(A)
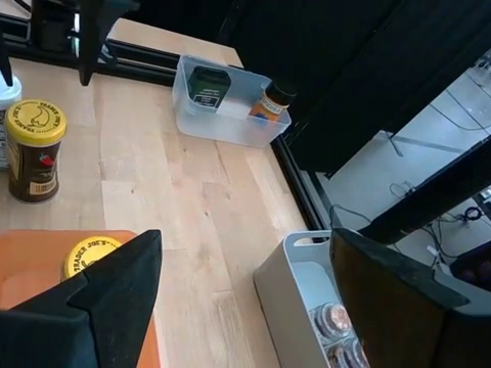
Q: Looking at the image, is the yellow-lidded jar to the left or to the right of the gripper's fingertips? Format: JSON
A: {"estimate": "left"}
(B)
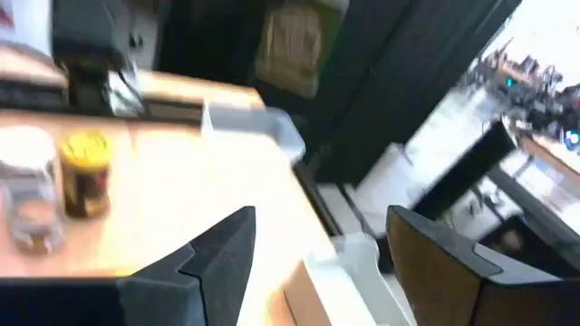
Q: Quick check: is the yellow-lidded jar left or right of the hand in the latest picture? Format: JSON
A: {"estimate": "left"}
